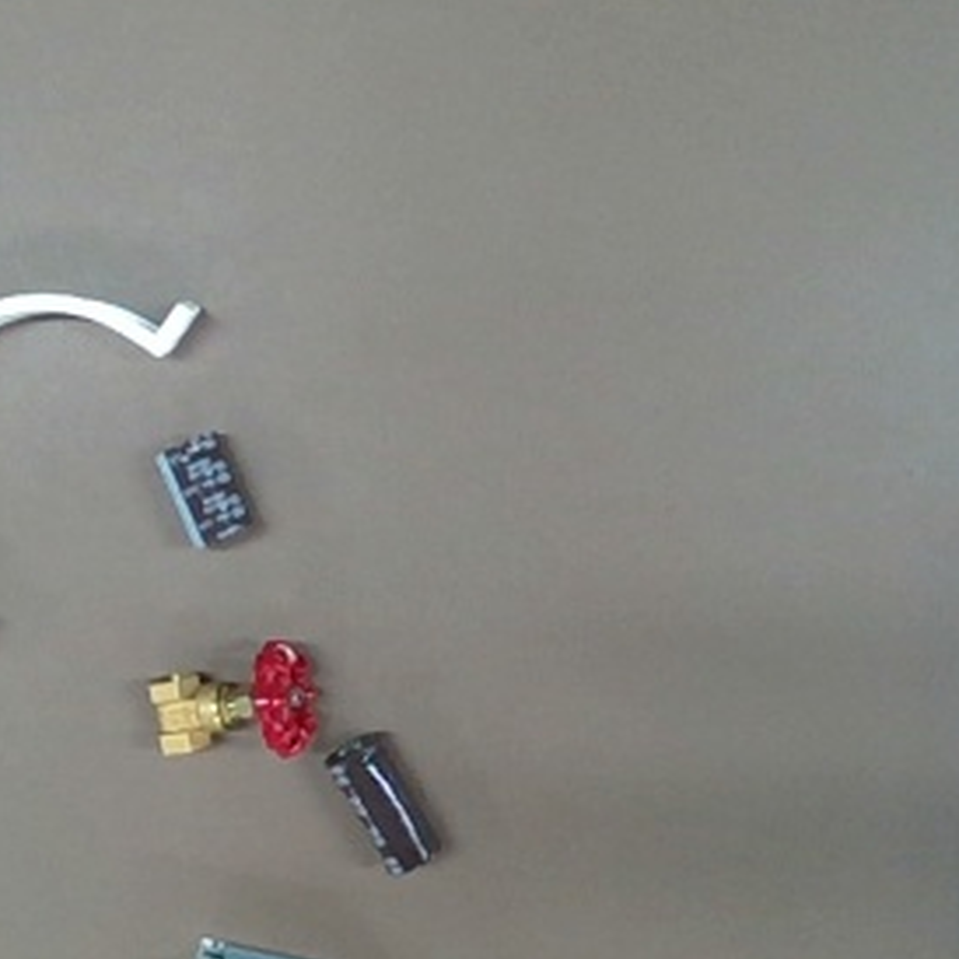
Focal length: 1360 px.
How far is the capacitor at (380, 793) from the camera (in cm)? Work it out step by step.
Actual size ≈ 6.8 cm
Edge pixels: (350, 737), (419, 867)
Size in the image = sqrt((419 - 350)^2 + (867 - 737)^2) = 147 px
Depth = focal length * actual size / size in the image = 1360 * 6.8 / 147 = 62.9 cm
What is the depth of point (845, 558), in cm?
62.4
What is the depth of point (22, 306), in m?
0.602
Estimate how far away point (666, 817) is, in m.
0.640
